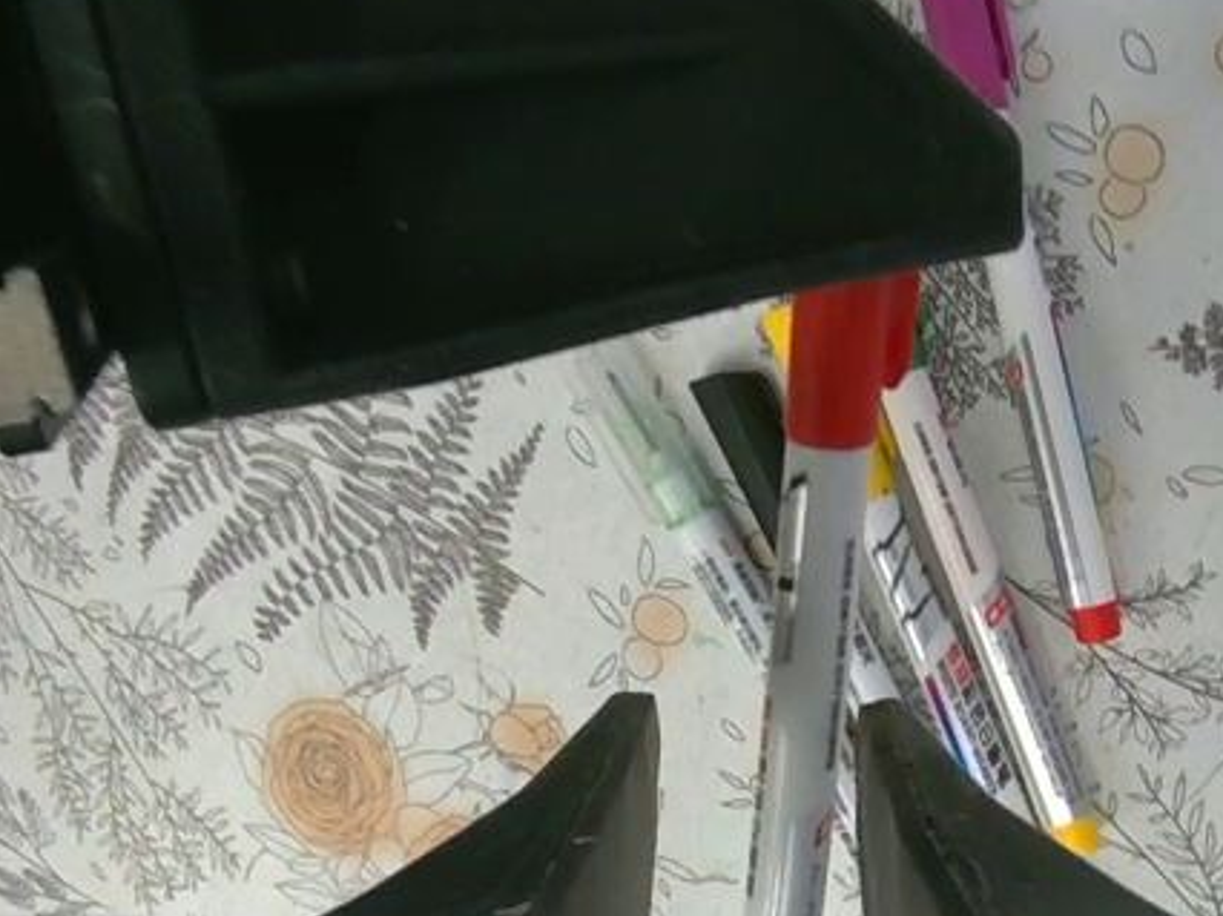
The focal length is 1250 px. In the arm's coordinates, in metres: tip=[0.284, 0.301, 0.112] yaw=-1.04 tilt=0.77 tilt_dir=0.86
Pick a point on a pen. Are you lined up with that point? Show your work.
Pen: pixel (1078, 544)
Where the gripper would land if lowered straight down: (763, 718)
Offset right in the picture ≈ 0.030 m
Offset up in the picture ≈ 0.010 m
Picture right, in the arm's axes = (cos(yaw), sin(yaw)) = (cos(-1.04), sin(-1.04)) = (0.506, -0.862)
Picture up, in the arm's axes = (-sin(yaw), cos(yaw)) = (0.862, 0.506)
Move = offset right · picture right + offset up · picture up = 0.030 · (0.506, -0.862) + 0.010 · (0.862, 0.506) = (0.024, -0.021) m
Target = tip + move = (0.284, 0.301) + (0.024, -0.021) = (0.308, 0.280) m
Distance to move = √(0.024² + (-0.021)²) = 0.032 m
Lined up (within 0.02 m)? 0.032 ≥ 0.02, so no
